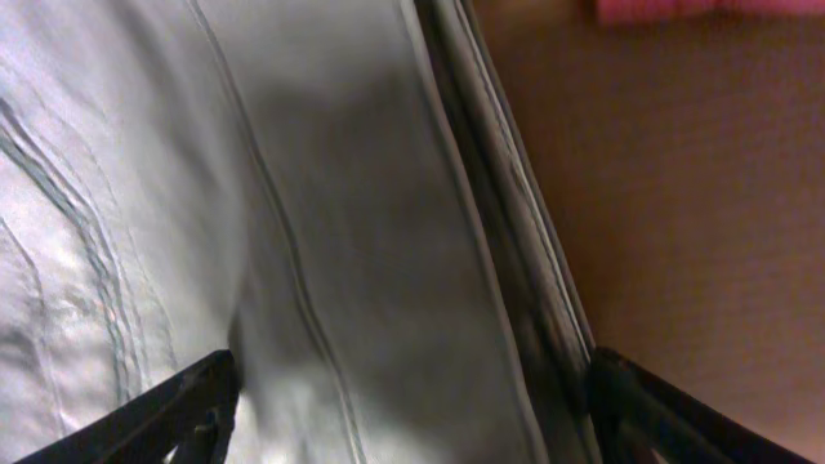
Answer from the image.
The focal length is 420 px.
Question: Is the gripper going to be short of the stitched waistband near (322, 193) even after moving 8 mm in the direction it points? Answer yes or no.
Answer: Yes

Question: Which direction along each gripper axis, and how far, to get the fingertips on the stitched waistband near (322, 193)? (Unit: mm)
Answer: Left: 19 mm, up: 39 mm, forward: 18 mm

